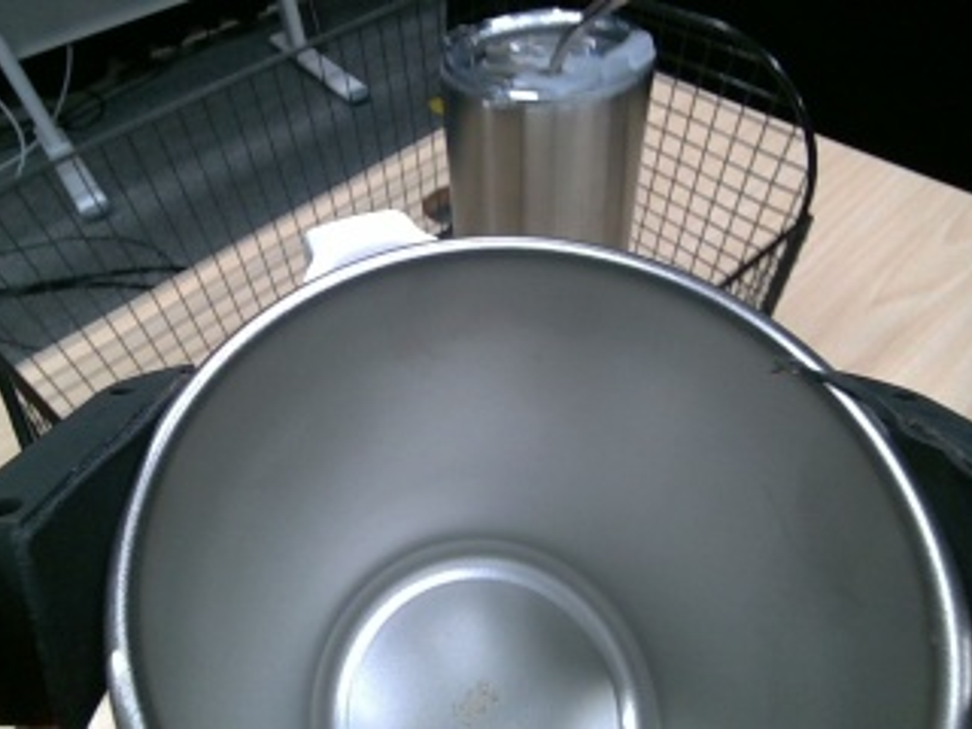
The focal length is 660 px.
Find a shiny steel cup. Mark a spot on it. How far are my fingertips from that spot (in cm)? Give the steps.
Where the fingertips would meet: pixel (499, 408), depth ≈ 11.4 cm
Shiny steel cup: pixel (545, 129), depth ≈ 25.1 cm
Ahead = object depth - fingertip depth = 25.1 - 11.4 = 13.7 cm
Right of the fingertips ≈ 2.9 cm
Down from the fingertips ≈ -9.7 cm
Straight-line distance = √(ahead² + right² + down²) = √(13.7² + 2.9² + (-9.7)²) = 17.0 cm
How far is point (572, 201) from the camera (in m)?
0.271
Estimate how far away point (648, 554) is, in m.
0.100
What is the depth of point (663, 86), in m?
0.572
